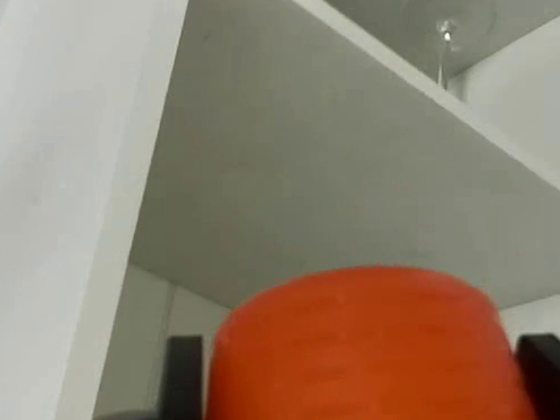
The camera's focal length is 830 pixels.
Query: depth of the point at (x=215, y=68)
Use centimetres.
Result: 40.8
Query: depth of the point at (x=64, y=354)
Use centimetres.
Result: 24.2
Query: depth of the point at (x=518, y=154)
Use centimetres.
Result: 45.1
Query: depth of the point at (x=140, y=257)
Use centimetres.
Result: 59.8
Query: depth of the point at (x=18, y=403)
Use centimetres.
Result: 25.6
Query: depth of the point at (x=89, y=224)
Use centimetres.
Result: 27.1
